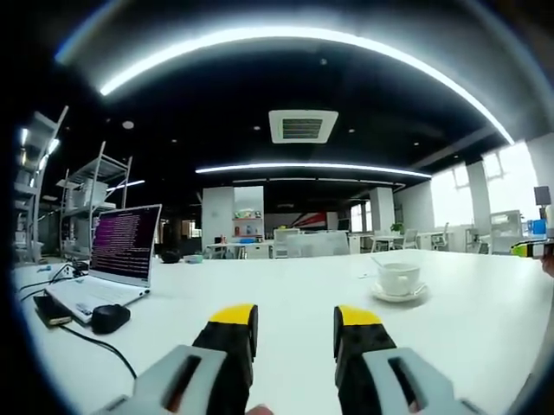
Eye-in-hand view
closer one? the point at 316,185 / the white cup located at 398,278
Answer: the white cup located at 398,278
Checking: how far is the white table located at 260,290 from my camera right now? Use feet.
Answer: ~1.6ft
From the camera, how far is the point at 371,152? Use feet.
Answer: ~11.3ft
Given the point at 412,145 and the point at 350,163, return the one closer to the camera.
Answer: the point at 412,145
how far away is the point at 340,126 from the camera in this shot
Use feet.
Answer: ~8.5ft
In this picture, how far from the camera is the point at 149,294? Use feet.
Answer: ~1.2ft
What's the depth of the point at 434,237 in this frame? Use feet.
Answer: ~11.6ft
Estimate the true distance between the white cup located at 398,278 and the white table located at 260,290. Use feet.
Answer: ~1.2ft
